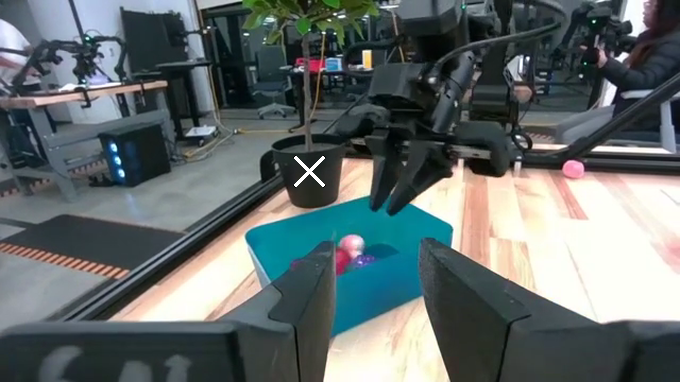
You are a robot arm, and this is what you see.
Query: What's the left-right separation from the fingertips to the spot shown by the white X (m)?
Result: Left 0.064 meters
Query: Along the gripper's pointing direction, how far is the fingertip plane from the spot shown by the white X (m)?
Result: Around 0.416 meters
